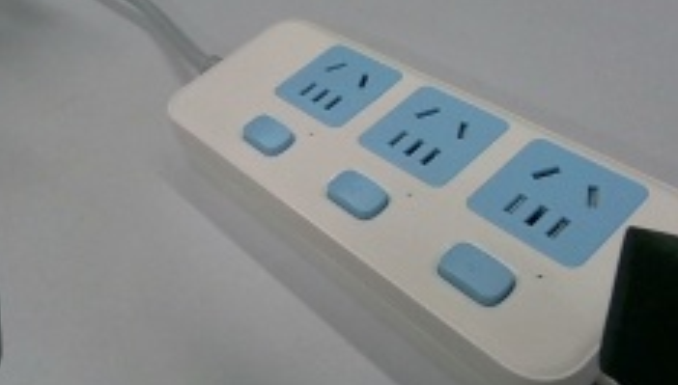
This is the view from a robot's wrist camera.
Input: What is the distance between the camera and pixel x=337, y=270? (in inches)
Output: About 7.7 in.
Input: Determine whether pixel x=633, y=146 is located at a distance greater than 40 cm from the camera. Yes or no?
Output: no
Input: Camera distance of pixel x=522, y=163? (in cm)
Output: The camera is 19.1 cm from pixel x=522, y=163.
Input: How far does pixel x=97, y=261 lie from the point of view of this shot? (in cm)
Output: Estimated at 22.5 cm.
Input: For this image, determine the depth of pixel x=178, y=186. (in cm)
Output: Around 24.6 cm.
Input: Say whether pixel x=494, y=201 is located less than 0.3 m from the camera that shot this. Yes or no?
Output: yes
